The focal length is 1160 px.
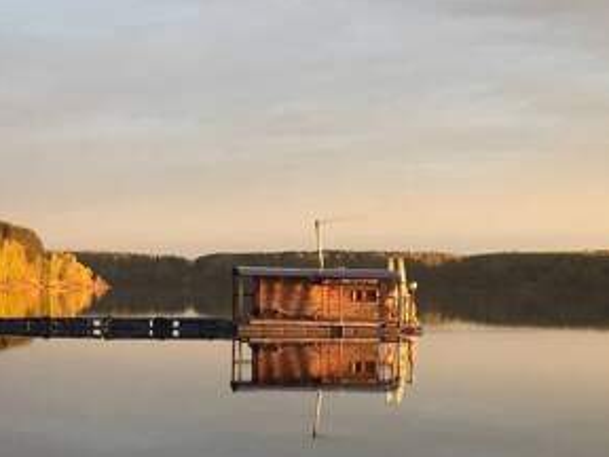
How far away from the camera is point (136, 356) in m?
61.4

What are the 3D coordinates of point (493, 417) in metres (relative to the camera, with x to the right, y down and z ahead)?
(6.25, 6.31, 39.36)

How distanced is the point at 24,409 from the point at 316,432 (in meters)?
10.8

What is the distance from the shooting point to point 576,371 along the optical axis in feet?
188

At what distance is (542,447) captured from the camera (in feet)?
109

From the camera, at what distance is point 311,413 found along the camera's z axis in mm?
38823

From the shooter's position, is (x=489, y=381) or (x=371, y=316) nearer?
(x=489, y=381)

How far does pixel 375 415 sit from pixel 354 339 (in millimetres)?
29934

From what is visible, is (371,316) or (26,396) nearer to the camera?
(26,396)

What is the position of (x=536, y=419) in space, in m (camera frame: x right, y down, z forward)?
(7.56, 6.31, 39.09)

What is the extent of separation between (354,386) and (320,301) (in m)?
21.9

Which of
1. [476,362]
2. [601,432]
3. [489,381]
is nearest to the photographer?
[601,432]

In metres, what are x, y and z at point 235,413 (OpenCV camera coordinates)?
(-2.31, 6.22, 38.79)

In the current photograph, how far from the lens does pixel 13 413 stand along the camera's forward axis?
37.6m

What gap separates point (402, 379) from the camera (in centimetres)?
5007

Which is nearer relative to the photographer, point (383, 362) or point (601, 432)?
point (601, 432)

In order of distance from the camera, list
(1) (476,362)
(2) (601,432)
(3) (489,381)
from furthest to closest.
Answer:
1. (1) (476,362)
2. (3) (489,381)
3. (2) (601,432)

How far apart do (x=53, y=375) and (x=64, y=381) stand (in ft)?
8.63

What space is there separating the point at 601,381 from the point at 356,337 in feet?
61.5

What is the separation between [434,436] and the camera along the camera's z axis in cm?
3456

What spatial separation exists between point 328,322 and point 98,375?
65.2 ft

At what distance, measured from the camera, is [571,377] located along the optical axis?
177 ft

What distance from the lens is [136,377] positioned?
1994 inches
